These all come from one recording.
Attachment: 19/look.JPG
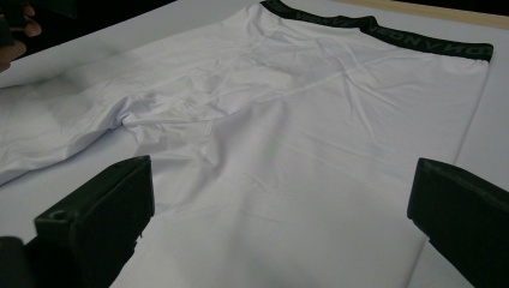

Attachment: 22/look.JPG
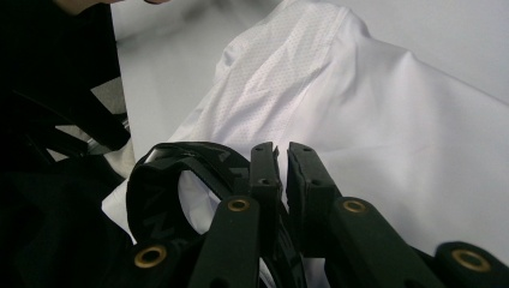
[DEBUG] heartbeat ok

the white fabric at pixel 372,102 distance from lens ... 163 mm.
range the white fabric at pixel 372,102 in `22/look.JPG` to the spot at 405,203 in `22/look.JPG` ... 64 mm.
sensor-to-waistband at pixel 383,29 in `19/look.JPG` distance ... 322 mm.
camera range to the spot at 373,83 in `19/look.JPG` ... 256 mm.
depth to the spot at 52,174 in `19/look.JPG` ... 236 mm.
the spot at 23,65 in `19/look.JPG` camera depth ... 424 mm.
